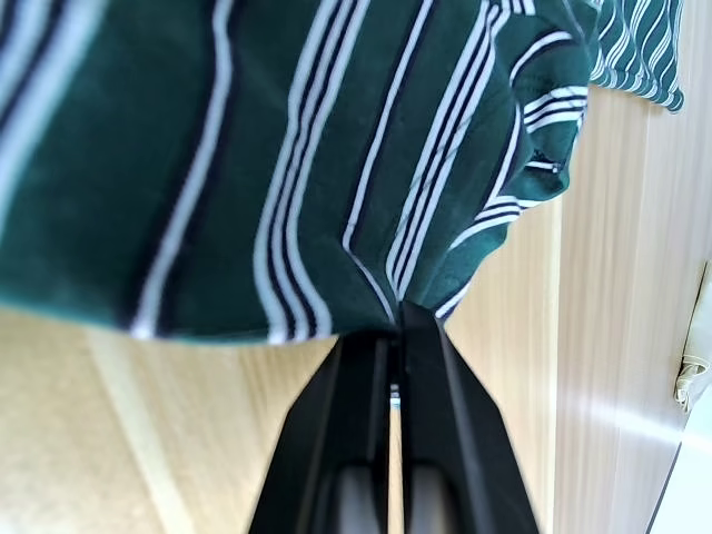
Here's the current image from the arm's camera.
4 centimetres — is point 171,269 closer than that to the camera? No
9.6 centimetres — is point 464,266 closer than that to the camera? No
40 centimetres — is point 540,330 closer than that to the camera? Yes
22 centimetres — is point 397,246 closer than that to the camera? Yes
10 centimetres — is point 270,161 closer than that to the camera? Yes
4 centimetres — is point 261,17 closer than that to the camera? No
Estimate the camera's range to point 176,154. 7.2 centimetres
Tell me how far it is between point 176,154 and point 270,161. 2.1 centimetres
